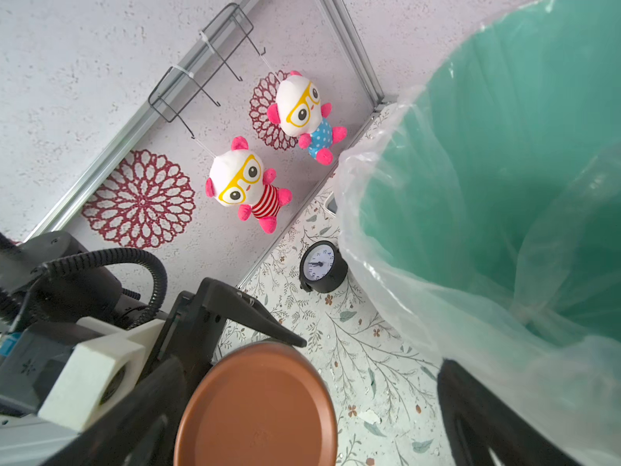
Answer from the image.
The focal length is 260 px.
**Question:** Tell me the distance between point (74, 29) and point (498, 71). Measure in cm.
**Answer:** 61.3 centimetres

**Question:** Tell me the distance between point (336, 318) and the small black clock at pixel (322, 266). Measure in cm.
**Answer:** 9.0 centimetres

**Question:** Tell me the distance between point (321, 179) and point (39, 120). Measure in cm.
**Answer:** 56.4 centimetres

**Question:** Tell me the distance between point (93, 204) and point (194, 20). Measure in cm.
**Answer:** 39.4 centimetres

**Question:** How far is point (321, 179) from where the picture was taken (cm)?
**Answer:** 71.1 centimetres

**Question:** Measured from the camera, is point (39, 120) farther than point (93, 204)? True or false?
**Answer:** false

